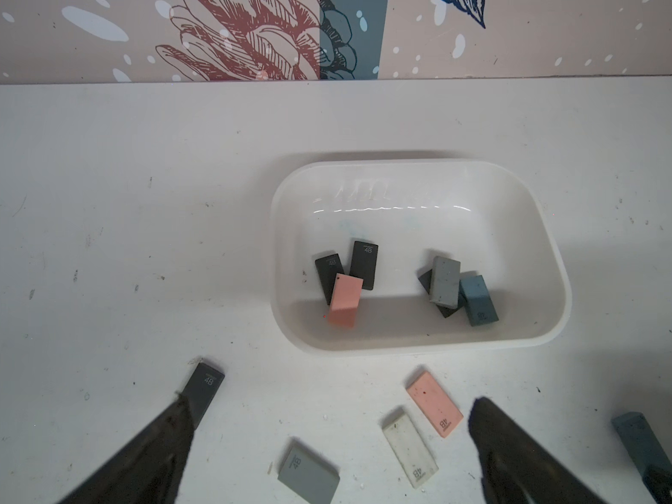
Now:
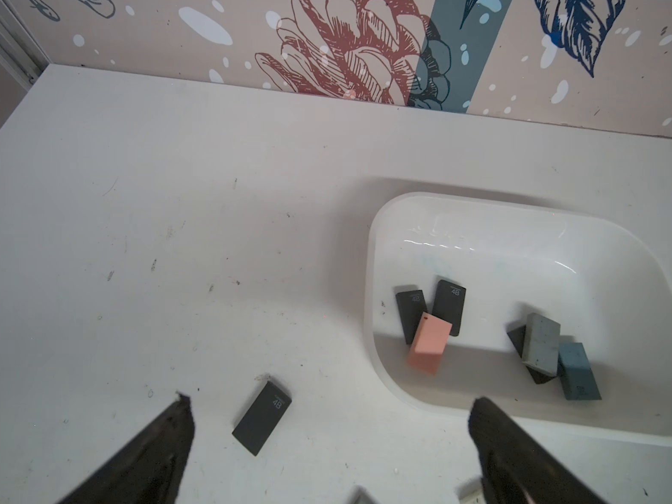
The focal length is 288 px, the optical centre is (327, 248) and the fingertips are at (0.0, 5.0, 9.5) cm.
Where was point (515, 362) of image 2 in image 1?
[425, 302]
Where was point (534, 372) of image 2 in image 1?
[441, 307]
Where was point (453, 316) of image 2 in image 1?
[365, 272]
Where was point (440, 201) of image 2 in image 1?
[340, 168]
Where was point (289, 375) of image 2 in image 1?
[220, 353]
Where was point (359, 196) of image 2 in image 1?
[271, 175]
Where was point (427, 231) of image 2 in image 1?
[337, 199]
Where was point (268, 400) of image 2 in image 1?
[200, 380]
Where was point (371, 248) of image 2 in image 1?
[275, 224]
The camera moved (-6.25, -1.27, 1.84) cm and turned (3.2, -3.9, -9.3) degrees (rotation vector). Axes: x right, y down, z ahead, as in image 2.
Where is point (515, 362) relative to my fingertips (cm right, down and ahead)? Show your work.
Match in image 1: (425, 302)
Lens distortion: small
Without the rotation = (425, 302) rotated by (-3.2, 3.9, 9.3) degrees = (437, 338)
Disparity in x = 437 − 515 = -78 px
Pixels from centre = 437 − 327 = 110 px
Depth = (focal length × move right − pixels from centre × move ahead) / disparity = (288 × (-6.25) − 110 × 1.84) / (-78) = (-1800 − 202.4) / (-78) = -2002.4 / (-78) = 25.7 cm
Right of the camera ≈ 16.8 cm
Down from the camera ≈ 9.5 cm
From the fingertips = (right, down, depth) − fingertips = (16.8, 9.5, 25.7) − (0.0, 5.0, 9.5) = (16.8, 4.5, 16.2) cm
Between the fingers? no
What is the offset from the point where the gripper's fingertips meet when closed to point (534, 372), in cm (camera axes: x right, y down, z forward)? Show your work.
Match in image 1: (441, 307)
Lens distortion: small
Without the rotation = (441, 307) rotated by (-3.2, 3.9, 9.3) degrees = (453, 346)
Disparity in x = 453 − 534 = -81 px
Pixels from centre = 453 − 327 = 126 px
Depth = (focal length × move right − pixels from centre × move ahead) / disparity = (288 × (-6.25) − 126 × 1.84) / (-81) = (-1800 − 231.84) / (-81) = -2031.84 / (-81) = 25.1 cm
Right of the camera ≈ 18.1 cm
Down from the camera ≈ 10.1 cm
From the fingertips = (right, down, depth) − fingertips = (18.1, 10.1, 25.1) − (0.0, 5.0, 9.5) = (18.1, 5.1, 15.6) cm
Between the fingers? no
